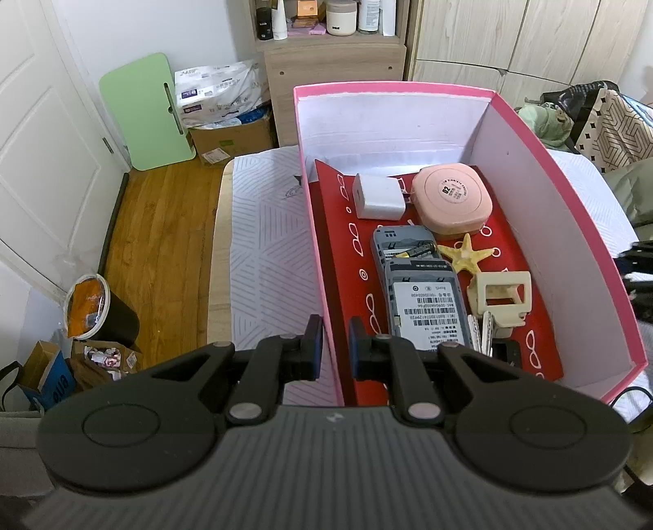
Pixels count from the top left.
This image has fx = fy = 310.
Question: Regardless of distance from the camera, which is larger, the round pink case located at (449, 195) or the white charger?
1: the white charger
2: the round pink case
Answer: 2

Question: If a person carried the pink box located at (370, 127) to the green folding board located at (137, 92), would they be moving it farther from the camera or closer to the camera?
1: farther
2: closer
Answer: 1

Question: I need the green folding board located at (137, 92) at the white charger. Do I move it left or right in the picture?
1: left
2: right
Answer: 2

Question: Given that the pink box located at (370, 127) won't move, must the green folding board located at (137, 92) go left or right to reach it?
1: right
2: left
Answer: 1

Question: The camera is staying still. Which way should the round pink case located at (449, 195) move so it's centred from side to side in the photo?
1: right
2: left
Answer: 2

